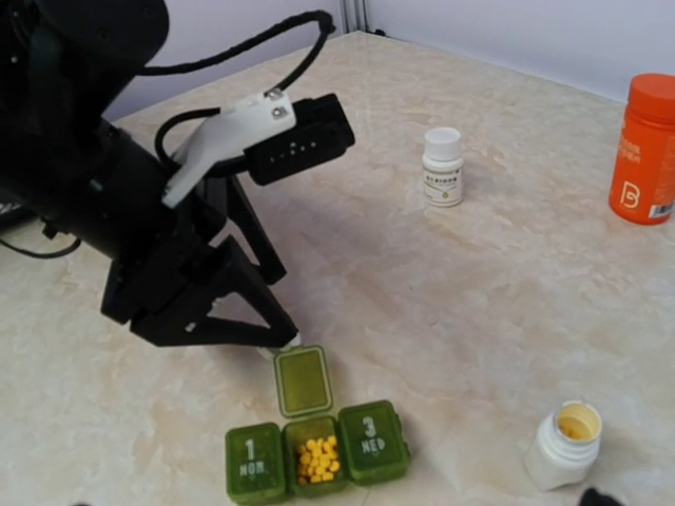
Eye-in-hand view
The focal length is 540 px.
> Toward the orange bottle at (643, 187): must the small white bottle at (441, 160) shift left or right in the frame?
right
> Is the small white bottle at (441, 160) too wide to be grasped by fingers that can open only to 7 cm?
No.
